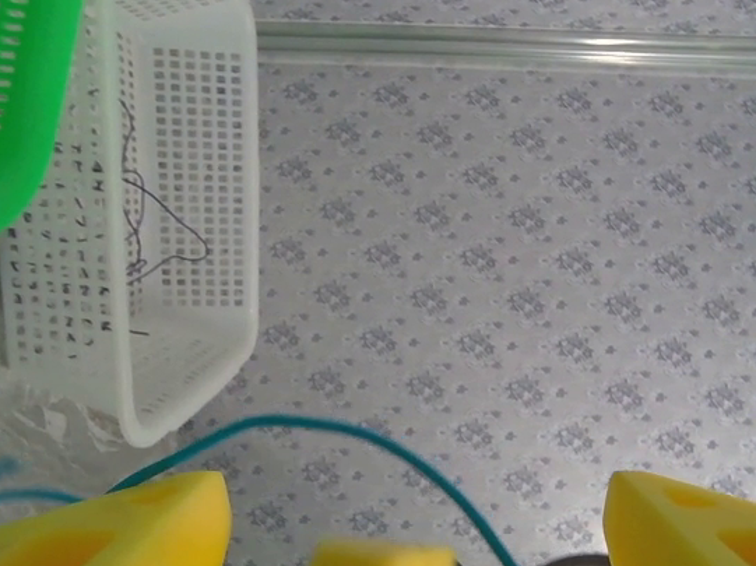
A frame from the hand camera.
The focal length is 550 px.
Query: gap between jaw tips and the green basket at <17, 6>, in inches? Format: JSON
Result: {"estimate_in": 11.8}
Query: Would you say the white basket at <119, 317> is left or right of the gripper? Format: JSON
Result: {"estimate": "left"}
Query: Along the line the hand is pointing, how far ahead of the fingertips does the white basket at <119, 317> lie, in inches? Format: JSON
Result: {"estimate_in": 8.2}
